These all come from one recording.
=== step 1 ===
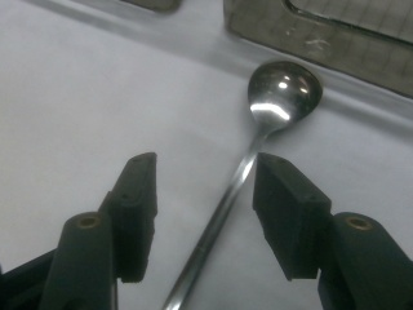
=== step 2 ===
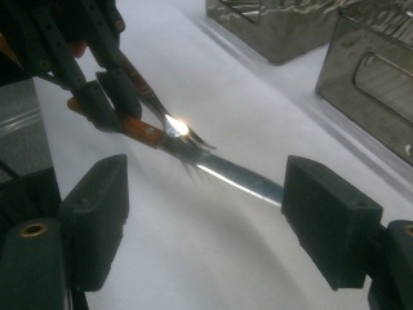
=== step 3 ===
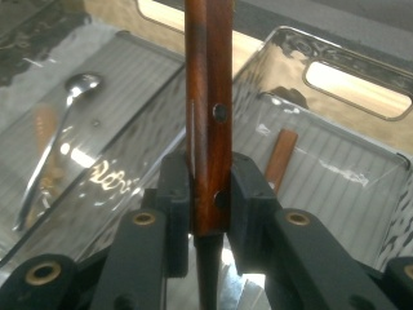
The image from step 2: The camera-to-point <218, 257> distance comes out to 0.183 m.
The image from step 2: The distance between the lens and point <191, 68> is 0.307 m.
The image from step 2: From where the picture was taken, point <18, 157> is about 1.066 m away.
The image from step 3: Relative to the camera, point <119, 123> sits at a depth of 0.271 m.
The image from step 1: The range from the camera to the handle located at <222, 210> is 0.141 m.
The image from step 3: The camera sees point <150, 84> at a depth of 0.299 m.
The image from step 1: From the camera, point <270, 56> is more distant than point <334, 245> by 0.099 m.
